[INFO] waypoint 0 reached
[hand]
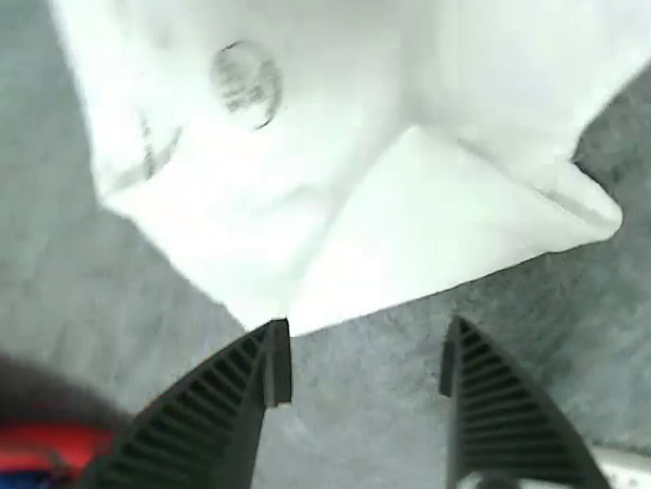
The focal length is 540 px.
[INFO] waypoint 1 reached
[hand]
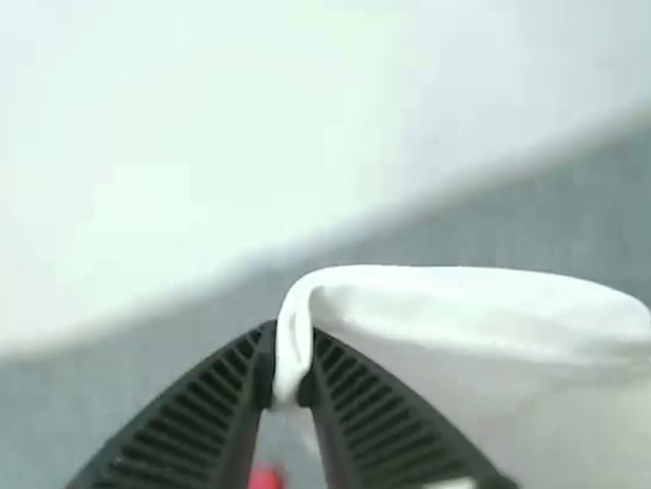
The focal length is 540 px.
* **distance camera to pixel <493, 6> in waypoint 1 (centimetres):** 48.5
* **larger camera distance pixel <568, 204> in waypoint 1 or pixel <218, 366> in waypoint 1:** pixel <568, 204> in waypoint 1
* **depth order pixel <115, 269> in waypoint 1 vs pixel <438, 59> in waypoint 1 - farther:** pixel <115, 269> in waypoint 1
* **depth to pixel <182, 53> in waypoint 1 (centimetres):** 46.8
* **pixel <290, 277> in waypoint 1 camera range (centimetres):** 59.4
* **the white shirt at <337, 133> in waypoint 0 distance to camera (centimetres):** 19.6
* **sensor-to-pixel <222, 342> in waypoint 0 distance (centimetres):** 22.6
